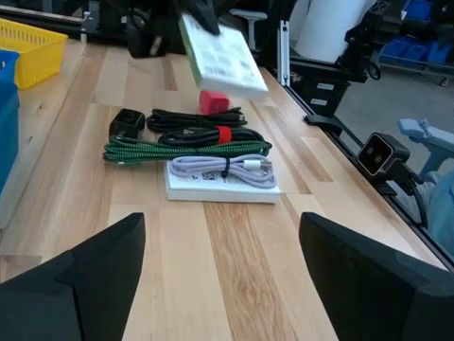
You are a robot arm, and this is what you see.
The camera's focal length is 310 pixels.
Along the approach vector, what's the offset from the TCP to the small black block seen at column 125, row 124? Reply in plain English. Along the gripper's pointing direction, the small black block seen at column 125, row 124 lies ahead of the fingertips by 259 millimetres.
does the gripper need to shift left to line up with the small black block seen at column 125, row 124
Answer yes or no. yes
